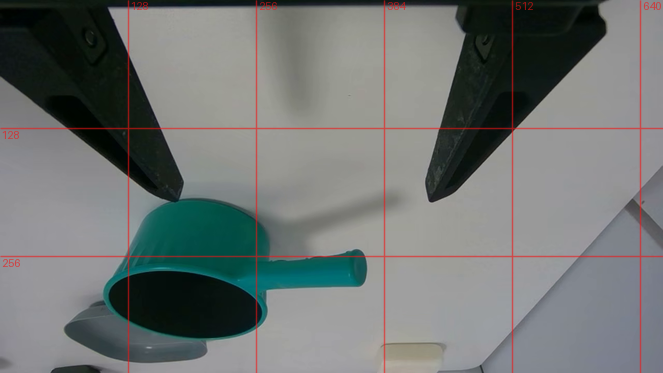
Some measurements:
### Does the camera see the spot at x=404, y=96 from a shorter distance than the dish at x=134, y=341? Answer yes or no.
Yes

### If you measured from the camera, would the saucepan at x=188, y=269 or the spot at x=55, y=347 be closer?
The saucepan at x=188, y=269

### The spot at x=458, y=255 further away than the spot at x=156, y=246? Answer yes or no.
Yes

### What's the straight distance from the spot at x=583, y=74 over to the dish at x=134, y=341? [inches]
20.6 inches

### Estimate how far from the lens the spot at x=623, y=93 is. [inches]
7.9 inches

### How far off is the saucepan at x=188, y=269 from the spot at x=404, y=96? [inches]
6.6 inches

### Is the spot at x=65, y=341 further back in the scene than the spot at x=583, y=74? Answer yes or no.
Yes

